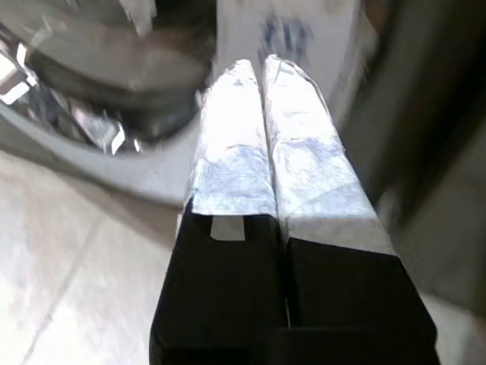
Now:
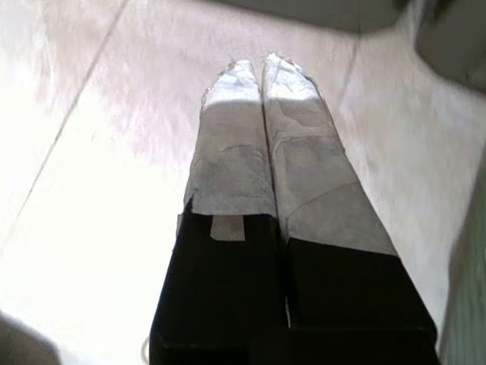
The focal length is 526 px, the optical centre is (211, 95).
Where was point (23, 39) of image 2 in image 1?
[2, 249]
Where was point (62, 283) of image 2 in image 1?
out of view
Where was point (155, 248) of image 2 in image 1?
out of view
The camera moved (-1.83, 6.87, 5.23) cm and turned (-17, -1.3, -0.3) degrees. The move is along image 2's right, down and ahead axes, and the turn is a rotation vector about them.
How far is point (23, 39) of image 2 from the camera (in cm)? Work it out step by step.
Same point in image 1: (2, 249)
Lens distortion: small
Without the rotation = (2, 249) rotated by (17, 1.3, 0.3) degrees = (23, 87)
Disparity in y = 87 - 39 = 48 px
Pixels from centre = 87 - 95 = -8 px
Depth = (focal length · move down - pixels from centre · move ahead) / disparity = (526 · 6.87 - (-8) · 5.23) / 48 = (3613.62 - (-41.84)) / 48 = 3655.46 / 48 = 76.2 cm
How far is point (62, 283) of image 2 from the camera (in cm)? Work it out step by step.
Same point in image 1: out of view, so can't triangulate
Depth ≈ 63.5 cm
